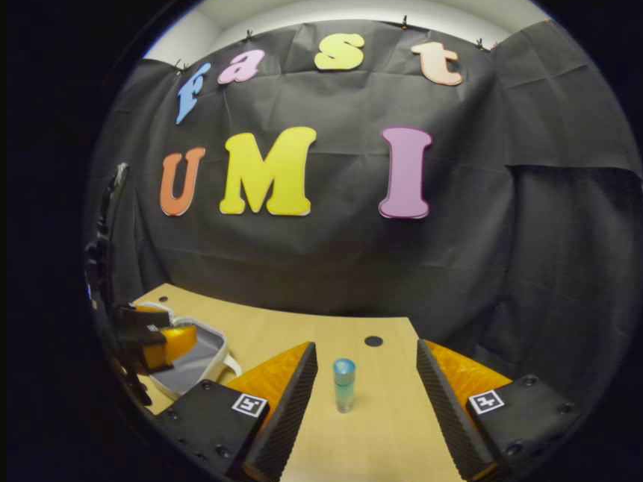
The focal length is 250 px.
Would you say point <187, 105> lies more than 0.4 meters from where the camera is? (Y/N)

Y

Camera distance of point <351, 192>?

0.750 meters

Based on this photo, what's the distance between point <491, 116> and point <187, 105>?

1.243 meters

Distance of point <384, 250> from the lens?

0.776 meters

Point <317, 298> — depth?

0.842 meters

